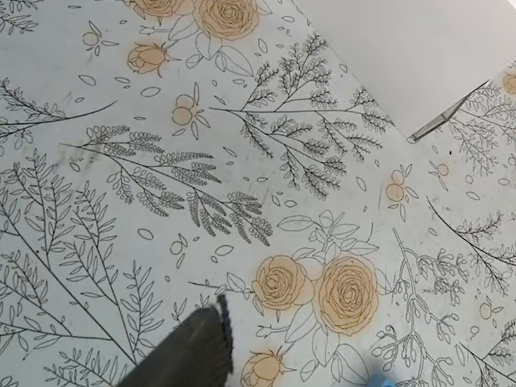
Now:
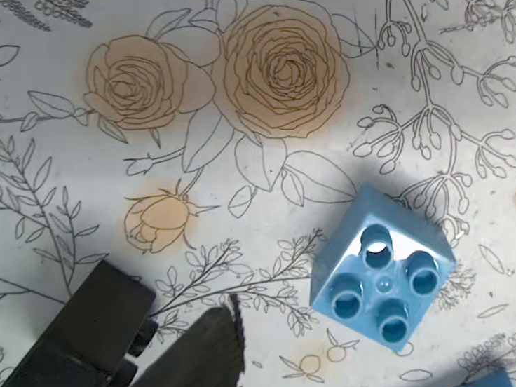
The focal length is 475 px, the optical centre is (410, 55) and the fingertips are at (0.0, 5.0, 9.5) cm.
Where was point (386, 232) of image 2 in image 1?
out of view
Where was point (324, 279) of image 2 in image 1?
out of view
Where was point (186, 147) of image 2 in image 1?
[290, 326]
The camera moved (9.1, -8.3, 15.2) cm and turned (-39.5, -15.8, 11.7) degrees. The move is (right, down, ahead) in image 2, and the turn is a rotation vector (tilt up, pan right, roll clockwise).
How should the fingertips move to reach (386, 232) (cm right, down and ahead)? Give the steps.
Match in image 1: out of view, so can't triangulate
Estimated depth ≈ 13.5 cm
Right of the camera ≈ -0.7 cm
Down from the camera ≈ 4.7 cm
From the fingertips = (right, down, depth) - fingertips = (-0.7, 4.7, 13.5) - (0.0, 5.0, 9.5) = (-0.7, -0.3, 4.0) cm
Would closing now pinch that exact spot? no
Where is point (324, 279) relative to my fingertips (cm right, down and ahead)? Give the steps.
Match in image 1: out of view, so can't triangulate
Estimated depth ≈ 13.7 cm
Right of the camera ≈ -2.5 cm
Down from the camera ≈ 6.0 cm
From the fingertips = (right, down, depth) - fingertips = (-2.5, 6.0, 13.7) - (0.0, 5.0, 9.5) = (-2.5, 1.0, 4.2) cm
Would closing now pinch that exact spot? no
